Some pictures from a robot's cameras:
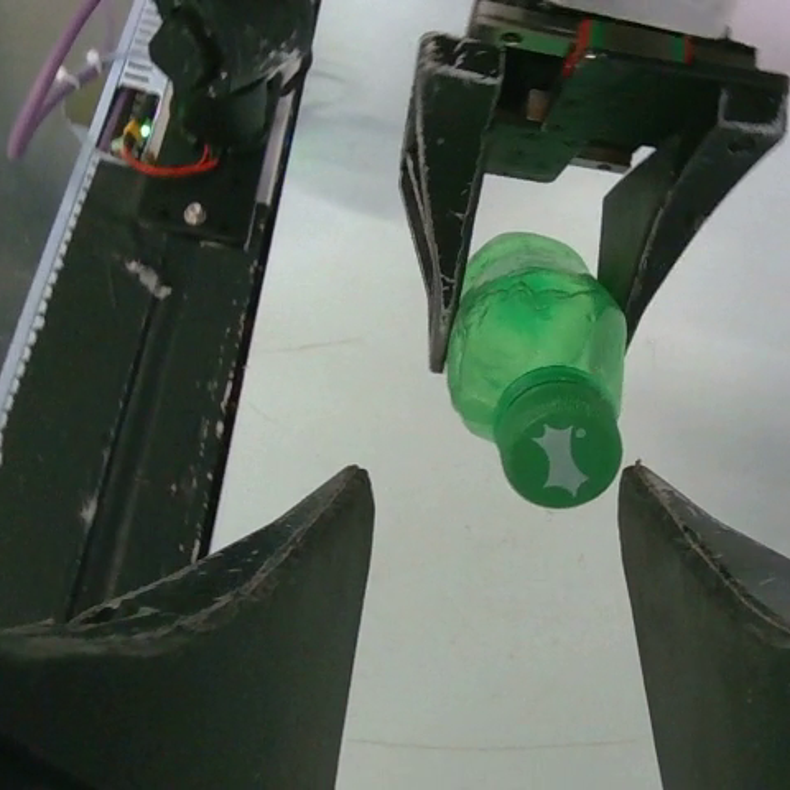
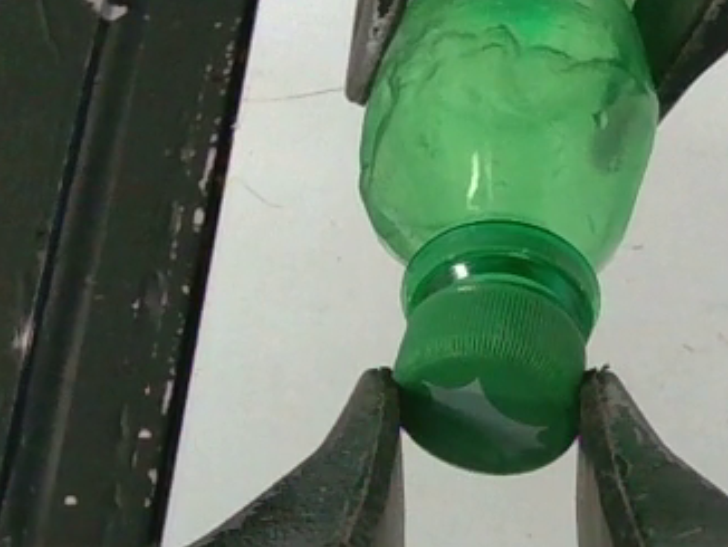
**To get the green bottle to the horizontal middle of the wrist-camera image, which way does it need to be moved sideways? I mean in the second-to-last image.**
left

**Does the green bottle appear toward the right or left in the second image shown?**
right

